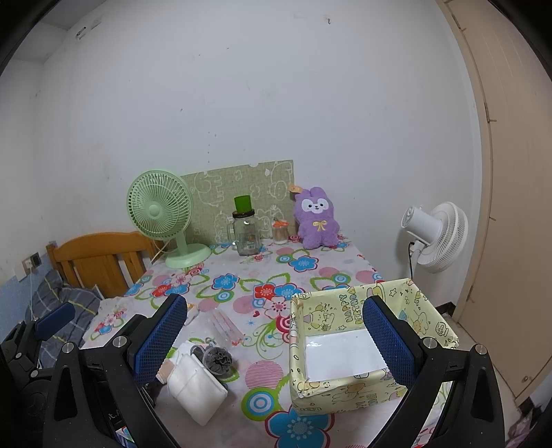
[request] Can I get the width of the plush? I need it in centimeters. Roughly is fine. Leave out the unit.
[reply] 12
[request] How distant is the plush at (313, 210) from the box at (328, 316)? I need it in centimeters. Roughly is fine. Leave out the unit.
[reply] 43
